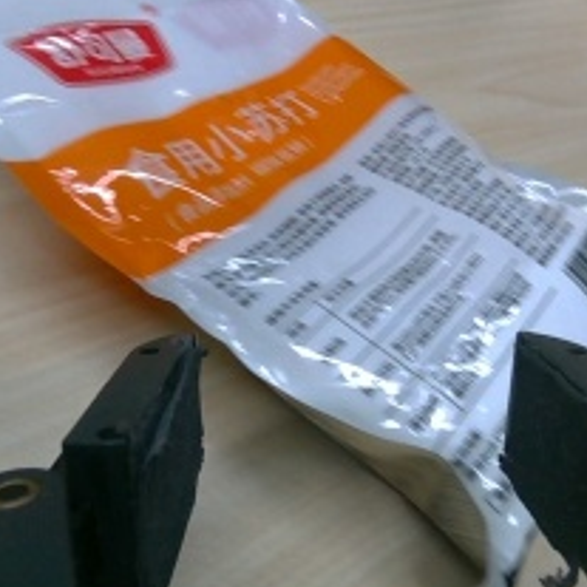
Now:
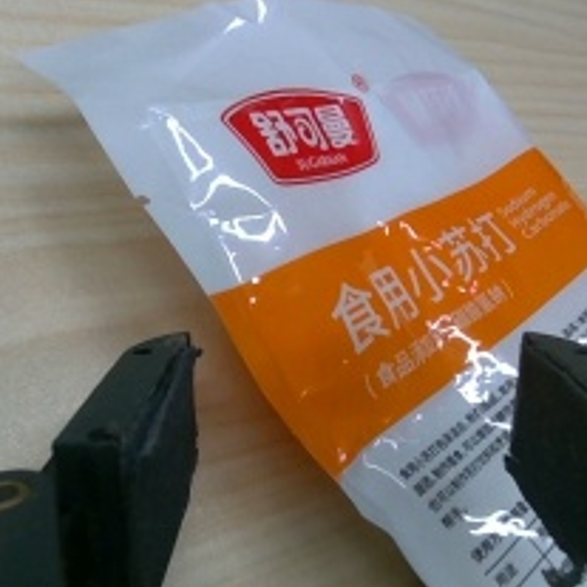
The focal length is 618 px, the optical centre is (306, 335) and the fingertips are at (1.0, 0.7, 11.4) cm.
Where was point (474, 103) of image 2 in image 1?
[276, 13]
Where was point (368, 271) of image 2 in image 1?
[163, 140]
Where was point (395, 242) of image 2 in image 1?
[192, 120]
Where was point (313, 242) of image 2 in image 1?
[104, 124]
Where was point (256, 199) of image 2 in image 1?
[45, 99]
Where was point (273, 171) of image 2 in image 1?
[61, 78]
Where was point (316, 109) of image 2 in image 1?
[106, 33]
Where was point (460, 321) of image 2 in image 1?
[260, 170]
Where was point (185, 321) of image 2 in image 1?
[21, 211]
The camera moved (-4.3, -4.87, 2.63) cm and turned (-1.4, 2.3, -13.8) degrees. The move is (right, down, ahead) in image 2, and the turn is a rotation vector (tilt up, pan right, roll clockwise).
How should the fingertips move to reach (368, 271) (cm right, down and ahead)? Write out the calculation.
In image 1: (163, 140)
Lens distortion: small
Corrected for the turn = (163, 140) rotated by (1.4, -2.3, 13.8) degrees = (189, 90)
Shift in y = 90 − 271 = -181 px
Pixels from centre = 90 − 335 = -245 px
Depth = (focal length × move down − pixels from centre × move ahead) / shift = (618 × (-4.87) − (-245) × 2.63) / (-181) = (-3009.66 − (-644.35)) / (-181) = -2365.31 / (-181) = 13.1 cm
Right of the camera = (x − centre x) × depth / focal length = (368 − 306) × 13.1 / 618 = 1.3 cm
Down from the camera = (y − centre y) × depth / focal length = (271 − 335) × 13.1 / 618 = -1.4 cm
Offset = (right, down, depth) − fingertips = (1.3, -1.4, 13.1) − (1.0, 0.7, 11.4) = (0.3, -2.1, 1.7) cm
Is that point where the fingertips would close? no
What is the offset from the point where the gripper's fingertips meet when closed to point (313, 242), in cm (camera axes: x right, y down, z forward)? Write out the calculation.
In image 1: (104, 124)
Lens distortion: small
Corrected for the turn = (104, 124) rotated by (1.4, -2.3, 13.8) degrees = (134, 58)
Shift in y = 58 − 242 = -184 px
Pixels from centre = 58 − 335 = -277 px
Depth = (focal length × move down − pixels from centre × move ahead) / shift = (618 × (-4.87) − (-277) × 2.63) / (-184) = (-3009.66 − (-728.51)) / (-184) = -2281.15 / (-184) = 12.4 cm
Right of the camera = (x − centre x) × depth / focal length = (313 − 306) × 12.4 / 618 = 0.1 cm
Down from the camera = (y − centre y) × depth / focal length = (242 − 335) × 12.4 / 618 = -1.9 cm
Offset = (right, down, depth) − fingertips = (0.1, -1.9, 12.4) − (1.0, 0.7, 11.4) = (-0.9, -2.6, 1.0) cm
Is that point where the fingertips would close? no
